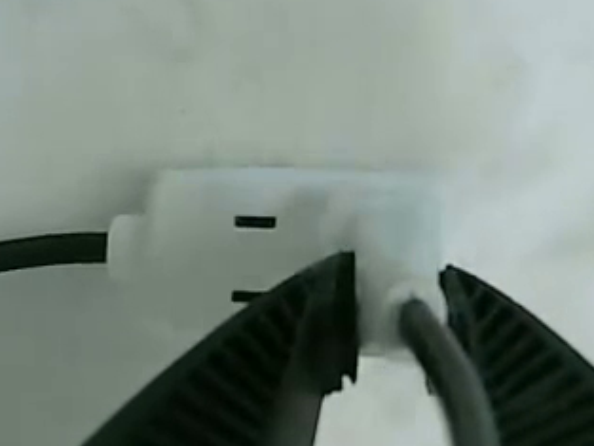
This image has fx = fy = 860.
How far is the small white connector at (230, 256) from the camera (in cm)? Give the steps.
Actual span ≈ 6.0 cm
Endpoints: (108, 251), (440, 265)
Apparent span = √((440 − 108)² + (265 − 251)²) = 332 px
Depth = focal length × actual span ÷ apparent span = 860 × 6.0 ÷ 332 = 15.5 cm
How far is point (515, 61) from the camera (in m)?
0.159
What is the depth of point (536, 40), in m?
0.160
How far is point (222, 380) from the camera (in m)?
0.106
